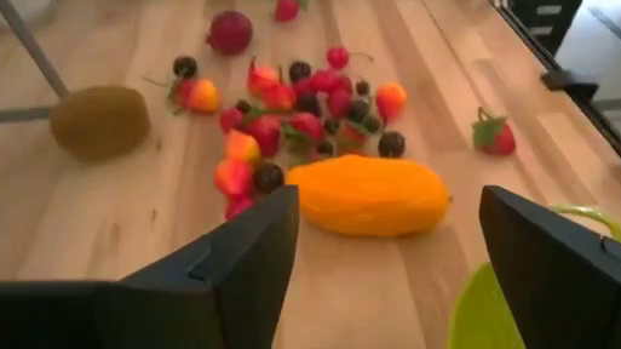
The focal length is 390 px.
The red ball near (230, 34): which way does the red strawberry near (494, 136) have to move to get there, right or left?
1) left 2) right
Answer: 1
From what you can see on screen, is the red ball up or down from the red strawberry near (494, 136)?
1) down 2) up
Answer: 2
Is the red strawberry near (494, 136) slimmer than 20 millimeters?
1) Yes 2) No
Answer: 2
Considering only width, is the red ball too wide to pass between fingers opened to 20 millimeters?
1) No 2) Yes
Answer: 2
